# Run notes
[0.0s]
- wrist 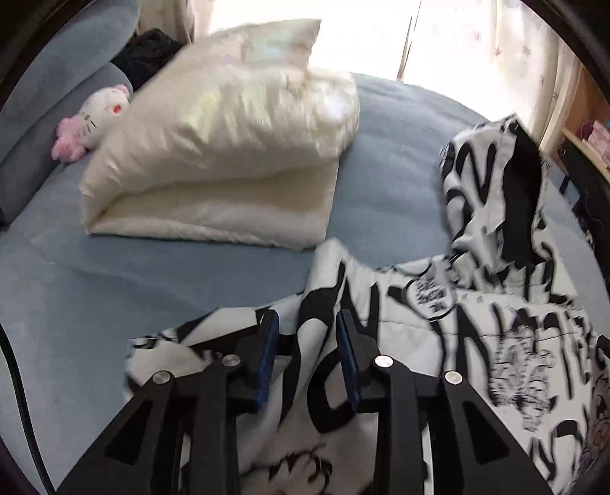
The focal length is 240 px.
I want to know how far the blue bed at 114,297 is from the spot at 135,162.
Approx. 11.7 centimetres.
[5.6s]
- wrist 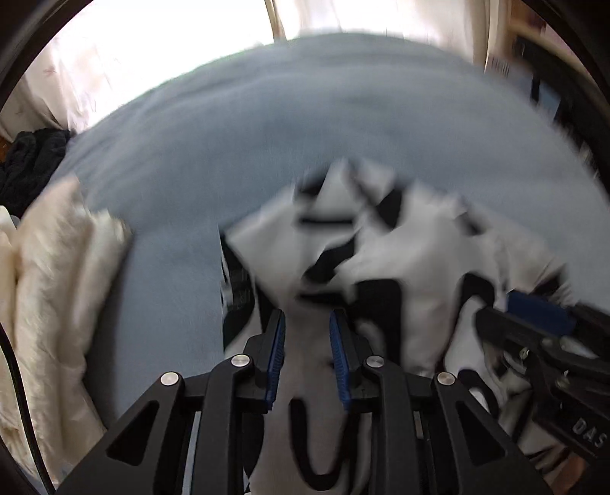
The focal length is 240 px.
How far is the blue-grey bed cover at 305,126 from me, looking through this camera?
Approx. 22.0 centimetres.
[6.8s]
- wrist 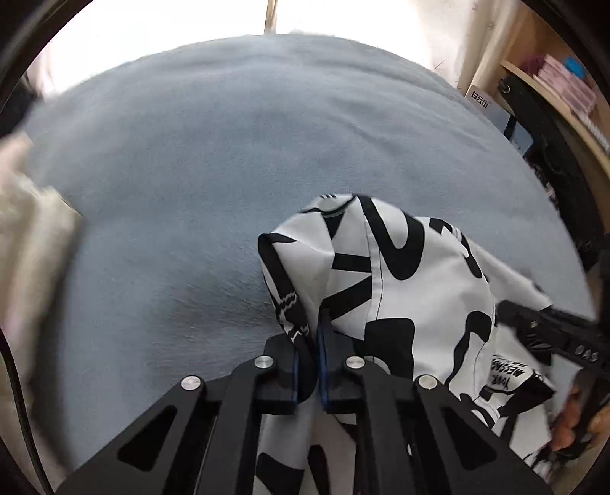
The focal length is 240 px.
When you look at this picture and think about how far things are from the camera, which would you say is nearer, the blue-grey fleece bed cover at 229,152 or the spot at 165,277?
The spot at 165,277.
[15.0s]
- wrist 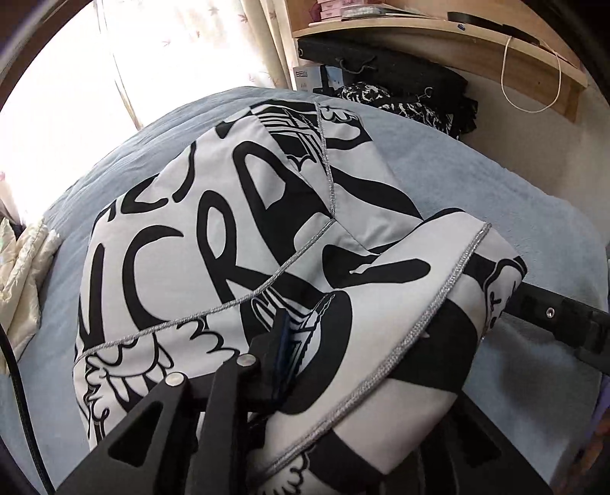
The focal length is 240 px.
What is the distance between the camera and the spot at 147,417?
Approx. 4.4 centimetres.
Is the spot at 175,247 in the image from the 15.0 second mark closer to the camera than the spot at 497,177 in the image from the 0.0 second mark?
Yes.
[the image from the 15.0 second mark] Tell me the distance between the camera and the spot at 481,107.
Approx. 61.2 centimetres.
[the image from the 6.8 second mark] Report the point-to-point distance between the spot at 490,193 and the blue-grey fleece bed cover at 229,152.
Approx. 26.7 centimetres.
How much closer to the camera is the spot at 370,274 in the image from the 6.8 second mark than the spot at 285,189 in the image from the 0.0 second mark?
5.4 centimetres.
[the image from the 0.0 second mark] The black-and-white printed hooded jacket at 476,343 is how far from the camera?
Approx. 13.4 centimetres.
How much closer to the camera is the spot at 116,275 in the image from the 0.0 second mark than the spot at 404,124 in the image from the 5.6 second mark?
4.4 centimetres.
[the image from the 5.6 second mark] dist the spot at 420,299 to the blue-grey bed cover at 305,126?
Approx. 20.4 centimetres.
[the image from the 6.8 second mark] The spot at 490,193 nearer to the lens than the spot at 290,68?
Yes.
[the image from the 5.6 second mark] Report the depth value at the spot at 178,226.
Approx. 19.1 centimetres.
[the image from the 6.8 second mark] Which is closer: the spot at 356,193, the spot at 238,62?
The spot at 356,193.
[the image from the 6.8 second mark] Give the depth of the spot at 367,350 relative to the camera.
Approx. 10.1 centimetres.
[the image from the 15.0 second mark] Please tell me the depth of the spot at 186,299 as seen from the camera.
Approx. 12.7 centimetres.
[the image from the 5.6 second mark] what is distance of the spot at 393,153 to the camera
Approx. 19.0 centimetres.
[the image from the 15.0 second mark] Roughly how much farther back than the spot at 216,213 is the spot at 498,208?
Approx. 8.5 centimetres.
